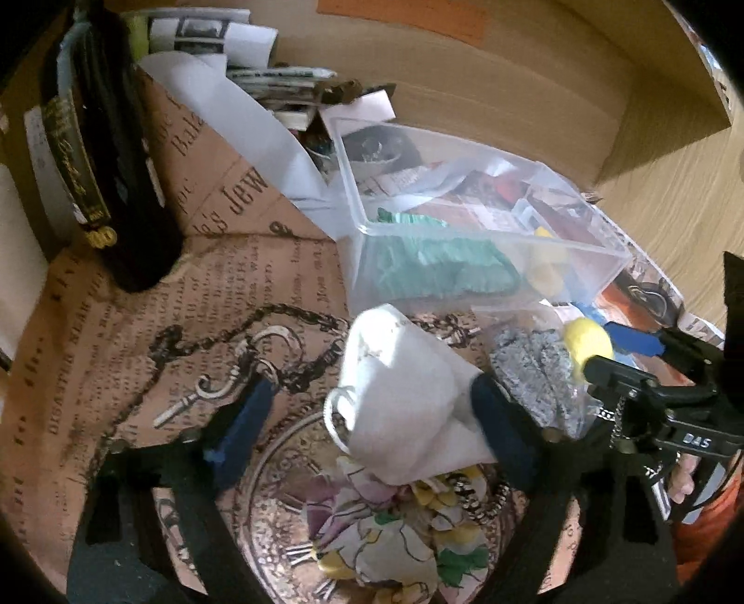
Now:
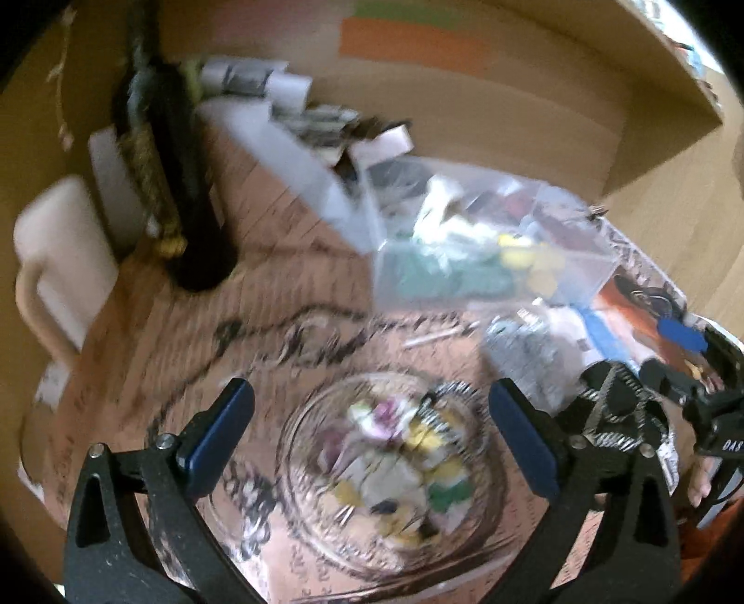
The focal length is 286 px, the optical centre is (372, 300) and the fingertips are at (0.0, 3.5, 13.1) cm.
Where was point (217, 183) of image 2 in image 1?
[156, 155]
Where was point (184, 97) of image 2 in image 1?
[125, 54]
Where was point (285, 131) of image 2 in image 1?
[243, 92]
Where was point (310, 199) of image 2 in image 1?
[270, 171]
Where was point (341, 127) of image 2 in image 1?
[311, 85]
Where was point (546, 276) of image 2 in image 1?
[549, 271]
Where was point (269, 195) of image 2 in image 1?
[218, 166]
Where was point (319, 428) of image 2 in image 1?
[284, 481]
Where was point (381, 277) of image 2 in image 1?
[358, 270]
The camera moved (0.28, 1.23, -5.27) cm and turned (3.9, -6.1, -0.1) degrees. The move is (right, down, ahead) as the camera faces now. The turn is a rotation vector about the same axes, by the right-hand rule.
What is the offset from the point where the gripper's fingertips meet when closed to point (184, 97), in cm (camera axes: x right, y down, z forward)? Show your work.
In image 1: (125, 54)
Lens distortion: too large to triangulate
Estimated depth ≈ 14.4 cm
Right of the camera ≈ -14.6 cm
Down from the camera ≈ -15.8 cm
Offset = (right, down, depth) − fingertips = (-14.6, -15.8, 14.4) − (0.0, 3.5, 13.1) = (-14.6, -19.3, 1.3) cm
Between the fingers? no
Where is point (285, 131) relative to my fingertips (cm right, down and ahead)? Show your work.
In image 1: (243, 92)
Lens distortion: too large to triangulate
Estimated depth ≈ 23.5 cm
Right of the camera ≈ -8.4 cm
Down from the camera ≈ -16.5 cm
Offset = (right, down, depth) − fingertips = (-8.4, -16.5, 23.5) − (0.0, 3.5, 13.1) = (-8.4, -20.0, 10.4) cm
Between the fingers? no
